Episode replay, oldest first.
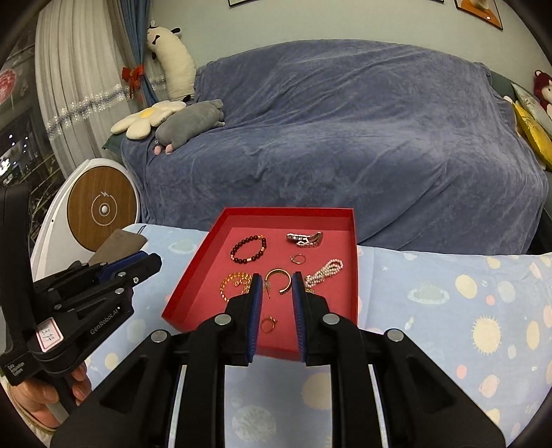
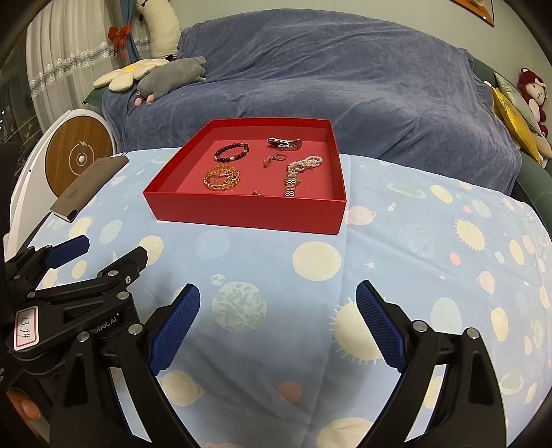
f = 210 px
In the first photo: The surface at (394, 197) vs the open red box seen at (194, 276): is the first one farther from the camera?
yep
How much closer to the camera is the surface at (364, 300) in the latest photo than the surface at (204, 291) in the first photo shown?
221 mm
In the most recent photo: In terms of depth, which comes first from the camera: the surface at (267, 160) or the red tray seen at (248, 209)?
the red tray seen at (248, 209)
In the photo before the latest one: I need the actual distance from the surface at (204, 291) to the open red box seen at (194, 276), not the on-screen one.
~31 mm
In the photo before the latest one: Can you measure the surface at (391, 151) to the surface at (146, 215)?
~1267 mm
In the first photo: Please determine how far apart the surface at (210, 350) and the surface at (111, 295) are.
~90 mm
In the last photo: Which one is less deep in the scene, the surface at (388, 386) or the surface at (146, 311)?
the surface at (388, 386)
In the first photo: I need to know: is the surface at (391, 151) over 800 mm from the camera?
nope
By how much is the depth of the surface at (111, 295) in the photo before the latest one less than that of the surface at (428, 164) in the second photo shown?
551 mm
